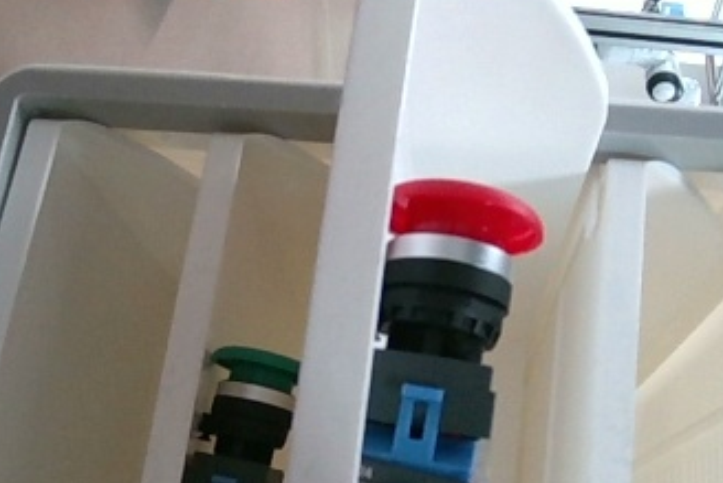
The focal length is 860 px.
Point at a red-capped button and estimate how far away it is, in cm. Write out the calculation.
Location: (448, 208)
Opposite edges: (465, 236), (474, 184)
Span in the image = √((474 − 465)² + (236 − 184)²) = 53 px
True span ≈ 1.1 cm
Distance = focal length × true span / span in the image = 860 × 1.1 / 53 = 17.8 cm
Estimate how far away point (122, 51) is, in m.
0.395
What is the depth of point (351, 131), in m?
0.155
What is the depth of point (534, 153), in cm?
25.0
